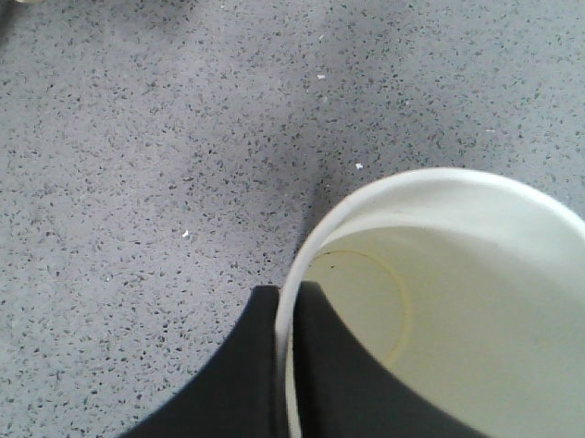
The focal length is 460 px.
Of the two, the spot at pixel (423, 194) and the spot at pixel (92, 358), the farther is the spot at pixel (92, 358).
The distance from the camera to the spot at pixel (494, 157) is 26.3 centimetres.
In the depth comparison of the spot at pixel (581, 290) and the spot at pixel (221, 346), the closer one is the spot at pixel (221, 346).
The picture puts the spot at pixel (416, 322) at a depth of 18.6 centimetres.
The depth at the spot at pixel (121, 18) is 27.7 centimetres.
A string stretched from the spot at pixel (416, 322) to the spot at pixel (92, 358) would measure 16.3 centimetres.
